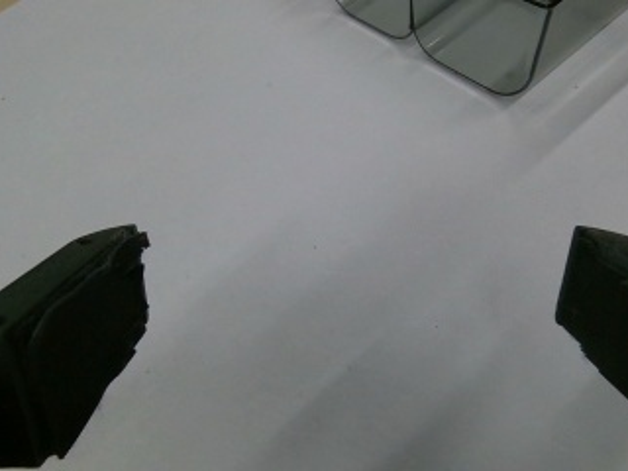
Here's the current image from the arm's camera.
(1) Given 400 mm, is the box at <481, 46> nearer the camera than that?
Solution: Yes.
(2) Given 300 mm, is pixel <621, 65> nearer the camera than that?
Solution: Yes.
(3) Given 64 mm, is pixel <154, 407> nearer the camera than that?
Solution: No.
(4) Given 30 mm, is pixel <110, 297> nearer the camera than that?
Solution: No.
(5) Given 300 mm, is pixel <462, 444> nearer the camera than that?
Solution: Yes.
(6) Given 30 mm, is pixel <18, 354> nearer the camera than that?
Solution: No.
